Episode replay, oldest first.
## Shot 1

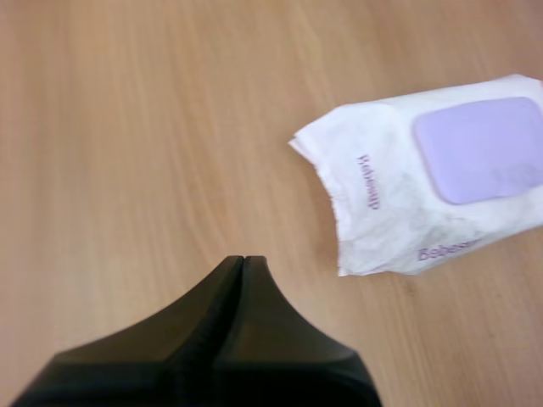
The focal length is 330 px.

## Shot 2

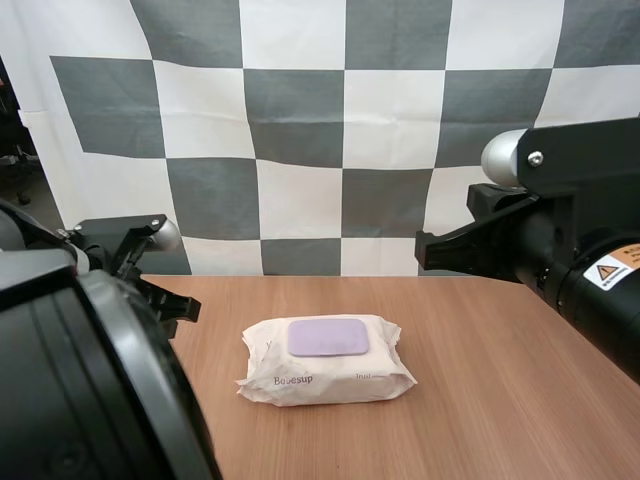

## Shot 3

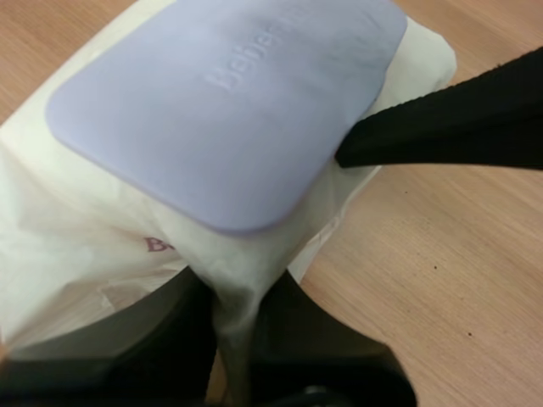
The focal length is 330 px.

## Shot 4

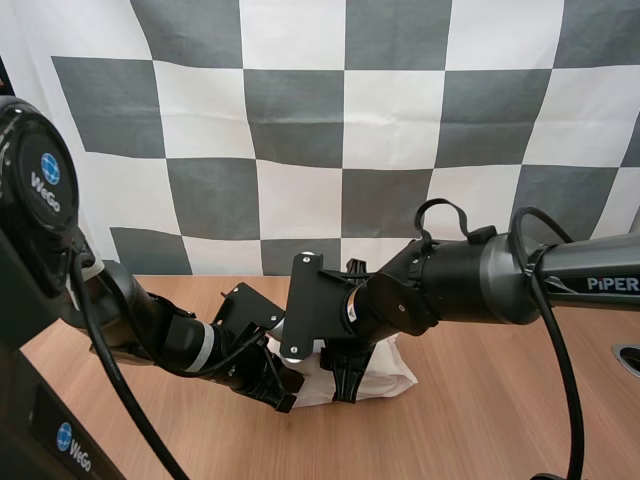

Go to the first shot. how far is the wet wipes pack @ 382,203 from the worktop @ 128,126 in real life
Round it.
21 cm.
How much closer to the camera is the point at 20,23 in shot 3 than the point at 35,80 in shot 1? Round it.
8 cm.
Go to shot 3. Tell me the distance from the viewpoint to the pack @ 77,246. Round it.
11 cm.
